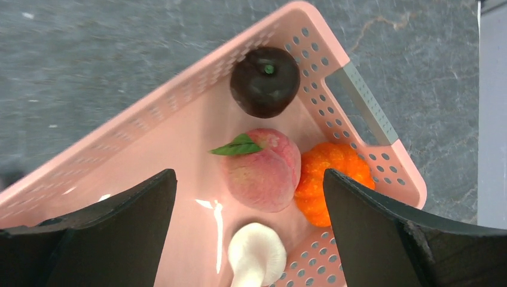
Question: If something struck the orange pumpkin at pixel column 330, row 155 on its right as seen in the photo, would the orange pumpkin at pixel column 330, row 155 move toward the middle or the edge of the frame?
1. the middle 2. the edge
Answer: 1

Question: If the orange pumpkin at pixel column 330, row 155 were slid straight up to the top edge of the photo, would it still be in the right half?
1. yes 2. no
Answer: 1

